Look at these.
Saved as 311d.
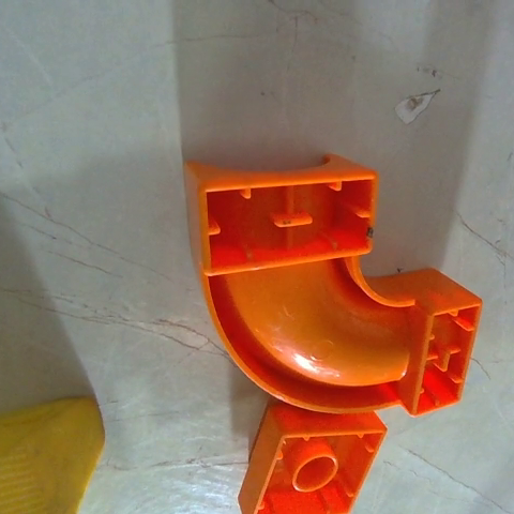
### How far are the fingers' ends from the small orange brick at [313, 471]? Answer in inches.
around 1.1 inches

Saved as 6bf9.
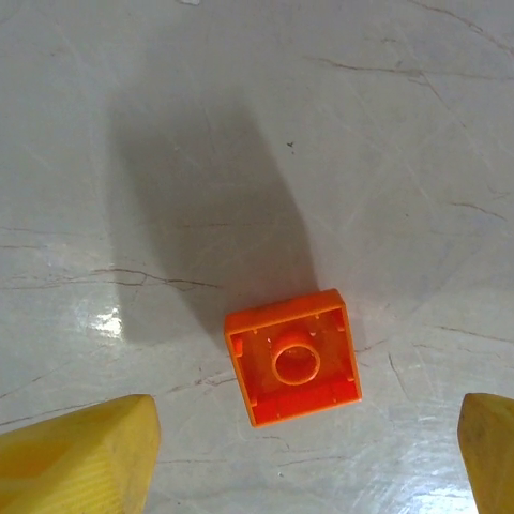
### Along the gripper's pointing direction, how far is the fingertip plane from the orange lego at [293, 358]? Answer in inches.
around 0.9 inches

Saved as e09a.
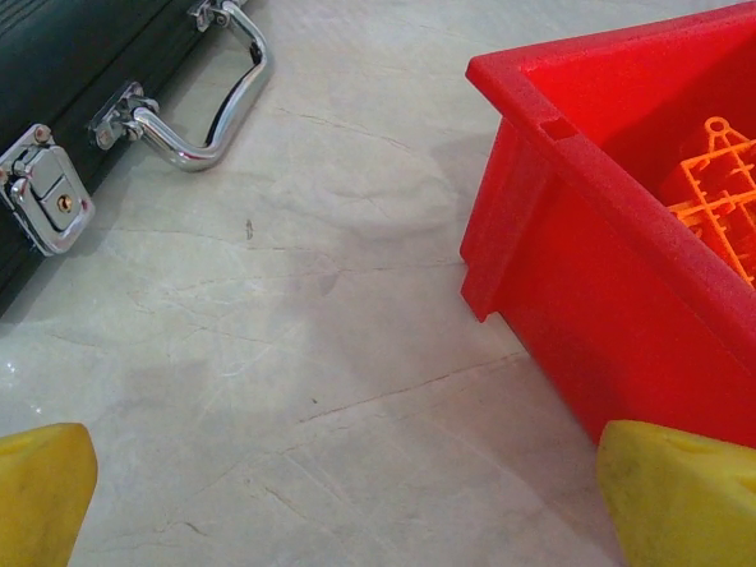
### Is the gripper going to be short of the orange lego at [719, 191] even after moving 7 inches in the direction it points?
no

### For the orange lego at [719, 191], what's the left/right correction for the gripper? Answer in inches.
4.7 inches to the right

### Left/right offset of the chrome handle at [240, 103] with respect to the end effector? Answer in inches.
1.9 inches to the left

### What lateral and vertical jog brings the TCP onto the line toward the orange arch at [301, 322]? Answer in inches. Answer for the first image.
0.1 inches to the left, 0.8 inches up

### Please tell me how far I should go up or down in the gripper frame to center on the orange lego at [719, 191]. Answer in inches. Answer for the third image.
0.9 inches up

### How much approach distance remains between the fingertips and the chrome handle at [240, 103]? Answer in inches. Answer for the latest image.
around 7.2 inches

